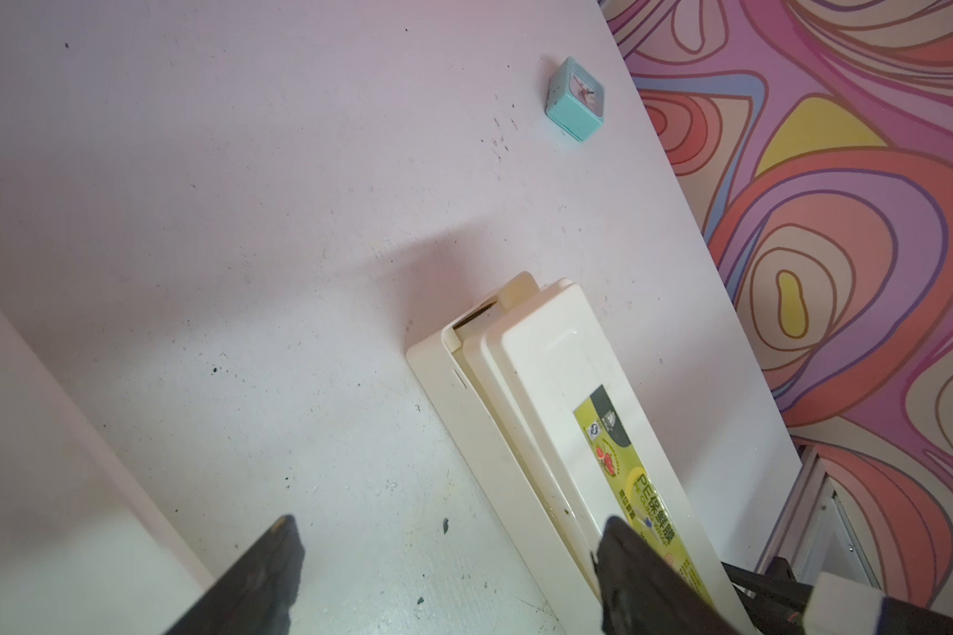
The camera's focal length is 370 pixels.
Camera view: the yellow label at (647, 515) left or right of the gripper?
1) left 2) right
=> 2) right
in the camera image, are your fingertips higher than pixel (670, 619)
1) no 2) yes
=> 2) yes
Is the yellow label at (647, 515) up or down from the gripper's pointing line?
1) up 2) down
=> 2) down
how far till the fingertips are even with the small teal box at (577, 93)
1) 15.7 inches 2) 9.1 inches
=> 1) 15.7 inches
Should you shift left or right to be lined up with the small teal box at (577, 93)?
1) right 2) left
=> 1) right
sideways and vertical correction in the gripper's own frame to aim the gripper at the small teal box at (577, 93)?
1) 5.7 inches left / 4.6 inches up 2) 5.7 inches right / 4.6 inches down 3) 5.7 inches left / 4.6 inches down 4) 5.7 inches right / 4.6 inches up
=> 4) 5.7 inches right / 4.6 inches up
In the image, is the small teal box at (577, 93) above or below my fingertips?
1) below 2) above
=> 2) above
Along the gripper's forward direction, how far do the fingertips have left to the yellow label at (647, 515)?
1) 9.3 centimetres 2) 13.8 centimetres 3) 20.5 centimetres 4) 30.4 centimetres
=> 1) 9.3 centimetres
